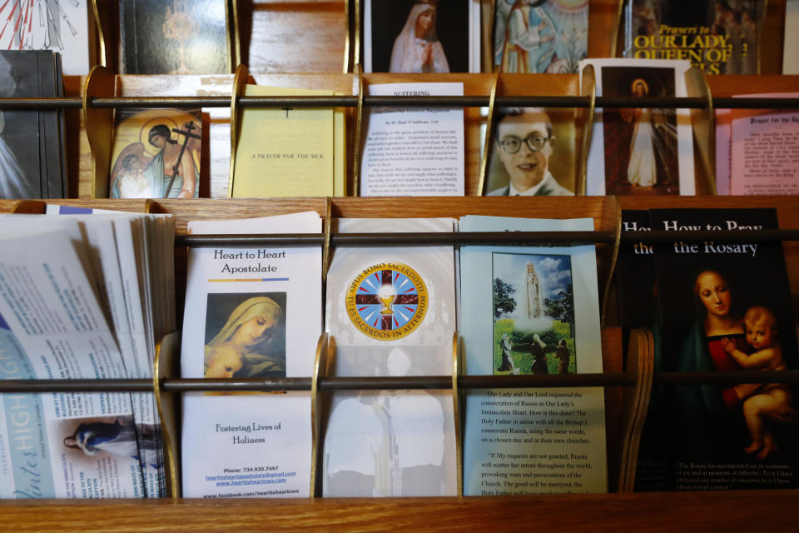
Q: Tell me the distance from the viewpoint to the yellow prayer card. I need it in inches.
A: 20.1in
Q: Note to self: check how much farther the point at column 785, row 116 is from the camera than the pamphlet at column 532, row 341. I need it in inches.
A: 3.1in
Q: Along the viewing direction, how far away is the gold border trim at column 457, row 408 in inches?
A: 16.5in
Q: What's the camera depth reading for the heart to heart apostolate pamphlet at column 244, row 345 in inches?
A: 17.6in
